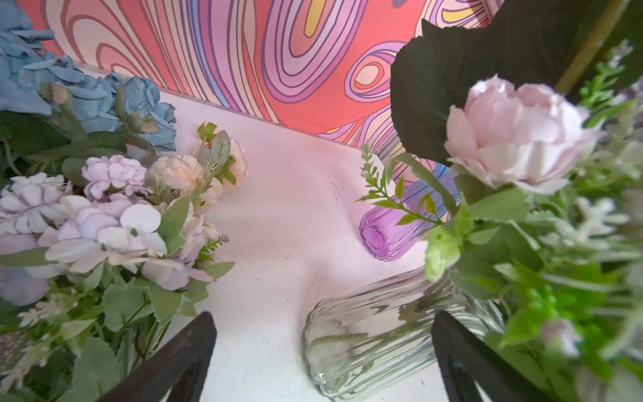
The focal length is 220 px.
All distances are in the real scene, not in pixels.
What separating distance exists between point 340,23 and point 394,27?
0.14 m

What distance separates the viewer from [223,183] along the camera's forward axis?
0.30 m

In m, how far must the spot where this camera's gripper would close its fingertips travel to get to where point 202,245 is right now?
0.14

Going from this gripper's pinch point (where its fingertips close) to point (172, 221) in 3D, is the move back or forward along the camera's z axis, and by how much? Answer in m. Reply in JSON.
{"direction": "forward", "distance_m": 0.067}

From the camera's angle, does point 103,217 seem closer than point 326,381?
Yes

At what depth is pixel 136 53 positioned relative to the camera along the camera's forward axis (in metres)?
0.36

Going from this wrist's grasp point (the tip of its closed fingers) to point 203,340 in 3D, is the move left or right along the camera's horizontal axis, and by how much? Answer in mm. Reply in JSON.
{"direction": "left", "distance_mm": 48}

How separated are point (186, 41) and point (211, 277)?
38.4 cm

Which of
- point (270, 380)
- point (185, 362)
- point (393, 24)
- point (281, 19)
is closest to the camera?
point (185, 362)

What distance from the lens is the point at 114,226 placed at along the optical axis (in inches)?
5.48

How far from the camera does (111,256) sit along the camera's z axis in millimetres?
135

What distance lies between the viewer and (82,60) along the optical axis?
13.26 inches

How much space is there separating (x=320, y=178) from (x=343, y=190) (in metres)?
0.06

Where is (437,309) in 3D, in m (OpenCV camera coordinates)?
(0.097, 0.089, 0.191)

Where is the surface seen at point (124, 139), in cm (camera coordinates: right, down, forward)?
(-22.7, -6.2, 25.5)

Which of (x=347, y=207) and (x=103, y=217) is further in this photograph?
(x=347, y=207)

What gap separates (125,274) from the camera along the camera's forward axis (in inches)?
5.71

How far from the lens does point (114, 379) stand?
147 mm

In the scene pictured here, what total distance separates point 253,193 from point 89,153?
19.3cm

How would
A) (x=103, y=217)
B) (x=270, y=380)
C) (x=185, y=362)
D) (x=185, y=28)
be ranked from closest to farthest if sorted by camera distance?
(x=185, y=362), (x=103, y=217), (x=270, y=380), (x=185, y=28)

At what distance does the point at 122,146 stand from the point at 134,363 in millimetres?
200

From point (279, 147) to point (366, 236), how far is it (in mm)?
248

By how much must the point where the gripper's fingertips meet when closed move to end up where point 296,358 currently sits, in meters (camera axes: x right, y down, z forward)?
(-0.030, 0.122, 0.164)

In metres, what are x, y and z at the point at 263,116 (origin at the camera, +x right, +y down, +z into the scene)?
(-0.142, -0.180, 0.534)

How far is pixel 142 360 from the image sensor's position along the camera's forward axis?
0.17m

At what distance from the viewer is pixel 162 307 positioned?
141 mm

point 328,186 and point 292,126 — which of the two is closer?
point 328,186
